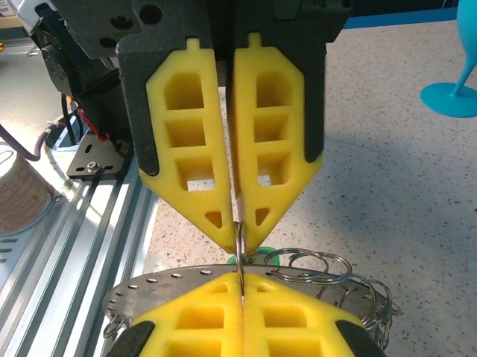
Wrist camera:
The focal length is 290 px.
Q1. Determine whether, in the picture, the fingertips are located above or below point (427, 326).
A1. Above.

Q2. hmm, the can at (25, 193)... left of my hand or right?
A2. Left.

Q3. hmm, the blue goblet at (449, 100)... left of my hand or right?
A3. Right.

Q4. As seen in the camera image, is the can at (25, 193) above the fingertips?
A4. Yep.

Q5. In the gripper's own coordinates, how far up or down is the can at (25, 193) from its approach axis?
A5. 6.4 cm down.

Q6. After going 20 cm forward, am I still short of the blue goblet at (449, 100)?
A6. Yep.

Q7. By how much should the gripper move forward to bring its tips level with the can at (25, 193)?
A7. 18.1 cm.

